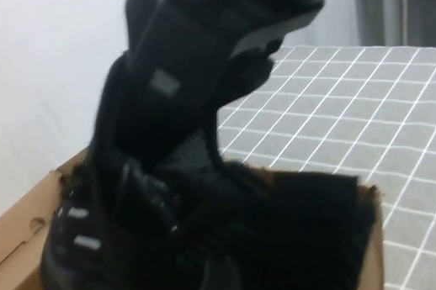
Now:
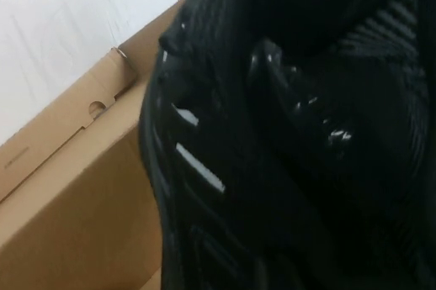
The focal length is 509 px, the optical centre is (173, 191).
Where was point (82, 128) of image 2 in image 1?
[23, 242]
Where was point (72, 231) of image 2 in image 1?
out of view
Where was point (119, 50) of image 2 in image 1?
[58, 171]
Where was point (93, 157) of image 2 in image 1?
[32, 269]
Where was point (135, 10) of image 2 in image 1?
[70, 139]
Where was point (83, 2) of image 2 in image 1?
[24, 135]
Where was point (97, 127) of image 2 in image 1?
[37, 241]
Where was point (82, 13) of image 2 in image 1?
[24, 144]
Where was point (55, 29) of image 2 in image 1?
out of view
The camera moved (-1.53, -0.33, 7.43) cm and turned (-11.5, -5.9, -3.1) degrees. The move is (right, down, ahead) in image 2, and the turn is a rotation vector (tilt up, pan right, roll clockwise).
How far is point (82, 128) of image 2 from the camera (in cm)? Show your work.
Match in image 1: (23, 242)
Lens distortion: small
With the camera's turn undone = (23, 242) rotated by (11.5, 5.9, 3.1) degrees = (79, 133)
Disparity in y = 133 - 128 = 5 px, too small to triangulate
Depth ≈ 54.3 cm
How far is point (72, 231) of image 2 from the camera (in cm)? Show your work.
Match in image 1: out of view, so can't triangulate
Depth ≈ 34.6 cm
